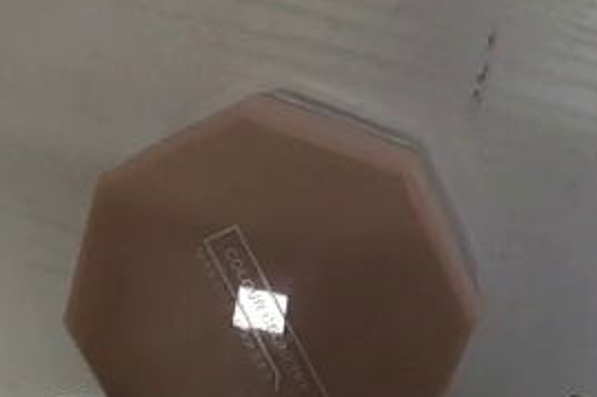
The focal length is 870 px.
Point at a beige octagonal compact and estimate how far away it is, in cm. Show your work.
Position in the image: (271, 307)
Edge pixels: (100, 378), (451, 223)
Size in the image = sqrt((451 - 100)**2 + (378 - 223)**2) = 384 px
Real size ~ 6.3 cm
Depth = focal length * real size / size in the image = 870 * 6.3 / 384 = 14.3 cm
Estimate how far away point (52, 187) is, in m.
0.17
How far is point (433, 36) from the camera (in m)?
0.15
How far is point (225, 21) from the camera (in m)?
0.15
